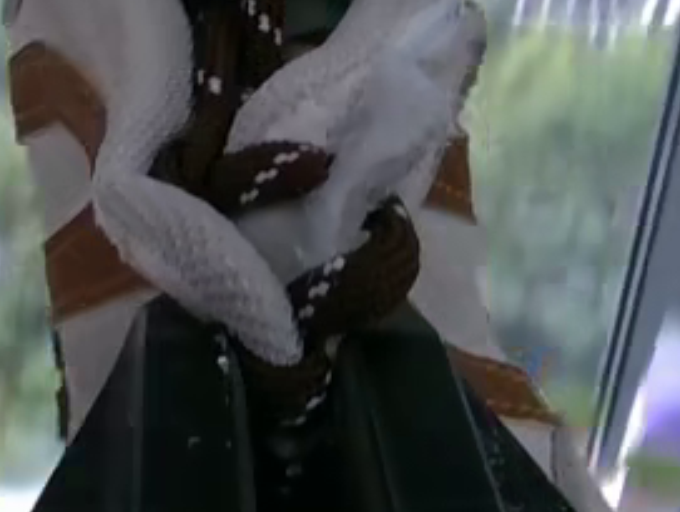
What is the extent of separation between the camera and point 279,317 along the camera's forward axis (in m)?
0.075

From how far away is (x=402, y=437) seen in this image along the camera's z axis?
2.81 inches

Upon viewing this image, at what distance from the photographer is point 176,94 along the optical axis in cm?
8.7

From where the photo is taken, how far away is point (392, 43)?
8.6cm

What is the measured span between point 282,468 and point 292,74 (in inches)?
1.27

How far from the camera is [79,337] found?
0.092m

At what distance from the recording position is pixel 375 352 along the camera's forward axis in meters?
0.076

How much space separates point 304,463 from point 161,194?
0.077ft

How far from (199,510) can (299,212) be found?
26 mm

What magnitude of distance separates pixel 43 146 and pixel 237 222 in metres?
0.037

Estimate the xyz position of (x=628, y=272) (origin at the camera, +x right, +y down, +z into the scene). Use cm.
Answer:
(31.2, 1.6, 115.2)

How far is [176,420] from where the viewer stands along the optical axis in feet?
0.226

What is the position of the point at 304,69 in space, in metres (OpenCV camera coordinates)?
(-0.003, -0.016, 0.084)

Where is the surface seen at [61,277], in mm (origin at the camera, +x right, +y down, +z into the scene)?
(-28, 2, 98)

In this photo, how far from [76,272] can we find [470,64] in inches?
1.66

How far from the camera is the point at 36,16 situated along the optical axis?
10.6 centimetres

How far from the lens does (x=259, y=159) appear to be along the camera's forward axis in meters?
0.079

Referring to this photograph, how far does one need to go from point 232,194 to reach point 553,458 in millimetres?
33
